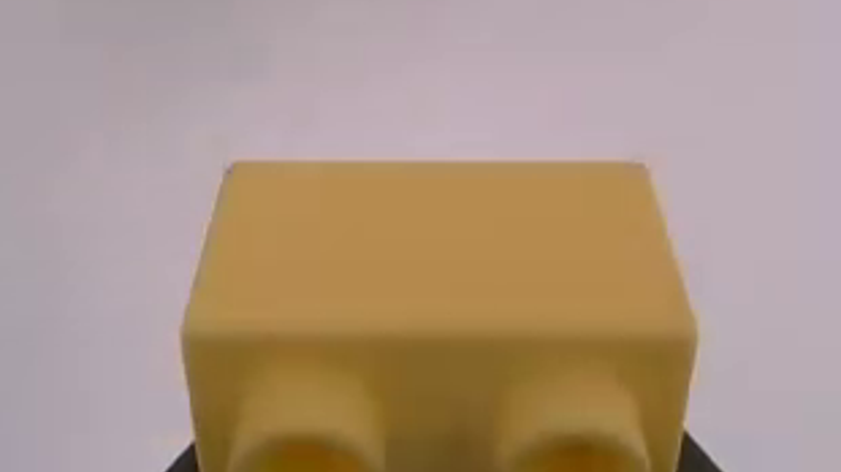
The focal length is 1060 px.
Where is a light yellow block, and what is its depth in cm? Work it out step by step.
Location: (440, 356)
Edges: (196, 420), (682, 420)
Size in pixels = 682 - 196 = 486 px
Actual size: about 3.1 cm
Depth = focal length * actual size / size in pixels = 1060 * 3.1 / 486 = 6.8 cm
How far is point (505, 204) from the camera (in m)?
0.075
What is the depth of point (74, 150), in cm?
23.1
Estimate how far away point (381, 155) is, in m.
0.250
